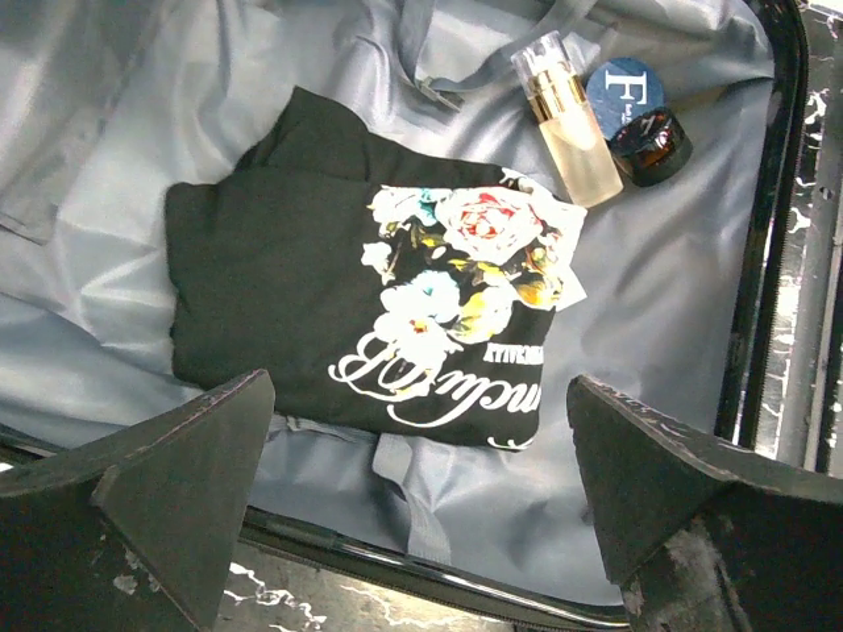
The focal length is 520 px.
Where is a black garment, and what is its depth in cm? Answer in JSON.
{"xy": [320, 275], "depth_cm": 32.4}
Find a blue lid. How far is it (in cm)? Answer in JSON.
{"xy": [625, 91], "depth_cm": 37.4}
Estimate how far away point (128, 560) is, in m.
0.080
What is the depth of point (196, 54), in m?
0.353
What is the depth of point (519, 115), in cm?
37.9
